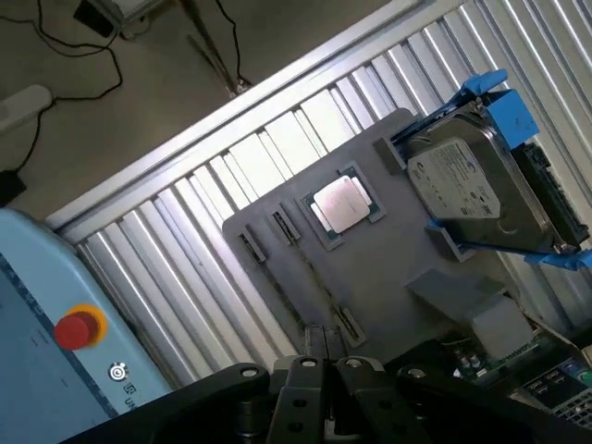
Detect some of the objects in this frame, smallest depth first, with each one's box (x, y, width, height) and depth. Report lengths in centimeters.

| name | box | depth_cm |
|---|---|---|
| silver computer processor | [401, 103, 177, 150] | 24.0 |
| green circuit board | [454, 332, 91, 51] | 29.1 |
| light blue control box | [0, 209, 171, 235] | 32.0 |

